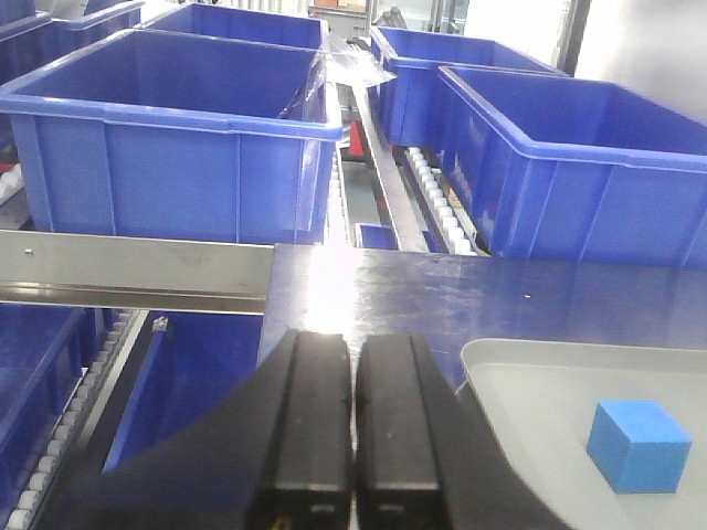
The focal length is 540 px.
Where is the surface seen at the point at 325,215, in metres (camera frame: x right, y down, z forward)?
(-0.020, -0.029, 0.648)

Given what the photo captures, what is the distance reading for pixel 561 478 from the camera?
313 mm

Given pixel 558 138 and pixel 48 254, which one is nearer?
pixel 48 254

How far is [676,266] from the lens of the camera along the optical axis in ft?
2.153

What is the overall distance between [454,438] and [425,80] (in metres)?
0.943

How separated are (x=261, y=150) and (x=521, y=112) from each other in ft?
1.802

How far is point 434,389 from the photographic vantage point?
0.096m

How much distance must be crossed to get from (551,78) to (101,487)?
3.265 feet

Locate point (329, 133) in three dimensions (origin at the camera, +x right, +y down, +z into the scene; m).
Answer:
(-0.013, -0.112, 0.567)

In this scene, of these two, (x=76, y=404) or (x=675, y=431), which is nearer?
(x=675, y=431)

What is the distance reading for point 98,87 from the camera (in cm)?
78.3

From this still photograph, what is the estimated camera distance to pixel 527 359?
0.424 m

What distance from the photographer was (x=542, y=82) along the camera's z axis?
929 mm

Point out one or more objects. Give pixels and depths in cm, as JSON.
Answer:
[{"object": "matching small blue cube", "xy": [637, 444], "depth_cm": 29.4}, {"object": "brushed-metal shelf rail", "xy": [133, 277], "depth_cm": 65.2}]

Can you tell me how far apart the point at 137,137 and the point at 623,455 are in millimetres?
502

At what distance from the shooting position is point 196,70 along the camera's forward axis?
37.47 inches

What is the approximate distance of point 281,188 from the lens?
0.609m

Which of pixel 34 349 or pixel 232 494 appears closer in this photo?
pixel 232 494
